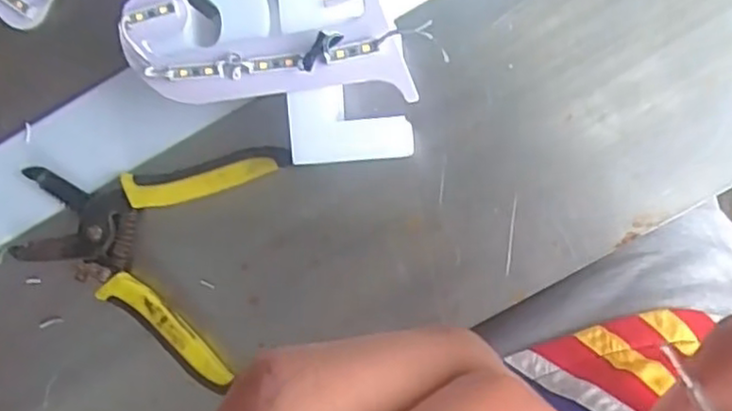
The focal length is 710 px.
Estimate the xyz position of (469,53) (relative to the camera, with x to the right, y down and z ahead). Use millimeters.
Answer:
(53, -78, 369)

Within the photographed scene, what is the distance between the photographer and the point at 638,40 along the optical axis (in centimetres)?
36.0

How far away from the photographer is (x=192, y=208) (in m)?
0.391

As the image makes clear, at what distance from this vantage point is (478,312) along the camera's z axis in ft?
1.227

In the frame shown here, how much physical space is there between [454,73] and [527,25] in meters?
0.043

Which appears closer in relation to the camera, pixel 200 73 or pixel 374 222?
pixel 200 73

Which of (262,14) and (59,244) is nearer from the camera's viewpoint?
(262,14)

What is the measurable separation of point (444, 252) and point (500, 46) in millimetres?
110

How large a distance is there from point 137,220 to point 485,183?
7.56 inches

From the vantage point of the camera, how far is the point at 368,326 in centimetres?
38.5

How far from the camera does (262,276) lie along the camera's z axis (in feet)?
1.294

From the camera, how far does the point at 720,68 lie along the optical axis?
355 mm

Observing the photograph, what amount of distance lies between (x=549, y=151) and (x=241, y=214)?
16.8 centimetres

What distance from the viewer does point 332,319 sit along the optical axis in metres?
0.390

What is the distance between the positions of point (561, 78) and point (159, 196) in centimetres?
22.2

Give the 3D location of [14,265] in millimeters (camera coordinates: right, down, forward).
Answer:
(-201, 34, 406)

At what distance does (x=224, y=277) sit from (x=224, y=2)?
0.146 meters

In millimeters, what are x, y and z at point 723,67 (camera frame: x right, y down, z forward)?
(177, -68, 355)

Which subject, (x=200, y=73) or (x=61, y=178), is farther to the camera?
(x=61, y=178)

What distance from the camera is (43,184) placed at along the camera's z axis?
0.396 m

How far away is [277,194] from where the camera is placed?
0.388 m
